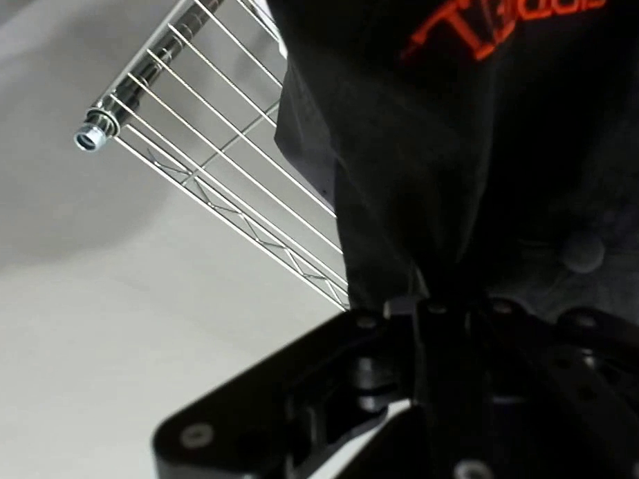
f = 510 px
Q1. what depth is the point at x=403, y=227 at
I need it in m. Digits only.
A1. 0.157

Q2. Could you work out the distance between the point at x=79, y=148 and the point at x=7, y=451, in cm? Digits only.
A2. 41.7

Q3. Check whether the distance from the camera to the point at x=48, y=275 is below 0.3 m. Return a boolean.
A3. false

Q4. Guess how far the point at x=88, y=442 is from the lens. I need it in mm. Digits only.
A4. 614

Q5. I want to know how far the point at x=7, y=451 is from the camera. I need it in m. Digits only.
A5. 0.570

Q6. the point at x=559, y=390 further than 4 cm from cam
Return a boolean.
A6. true

